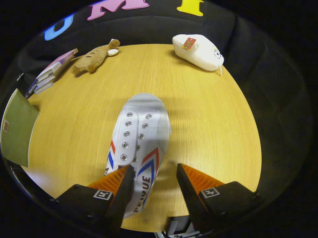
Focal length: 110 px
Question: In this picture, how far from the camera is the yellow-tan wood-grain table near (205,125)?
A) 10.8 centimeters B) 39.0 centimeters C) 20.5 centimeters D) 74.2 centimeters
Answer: C

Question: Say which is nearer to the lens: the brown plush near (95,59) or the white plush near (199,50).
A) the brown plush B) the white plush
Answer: B

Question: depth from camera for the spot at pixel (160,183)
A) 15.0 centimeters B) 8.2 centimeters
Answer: A

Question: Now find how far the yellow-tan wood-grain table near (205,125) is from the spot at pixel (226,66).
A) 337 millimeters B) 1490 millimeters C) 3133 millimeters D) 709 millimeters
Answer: D

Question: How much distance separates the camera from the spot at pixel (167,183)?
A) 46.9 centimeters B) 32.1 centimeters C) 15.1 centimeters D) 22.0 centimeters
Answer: C

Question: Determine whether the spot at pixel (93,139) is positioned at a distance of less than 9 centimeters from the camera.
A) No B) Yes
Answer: A

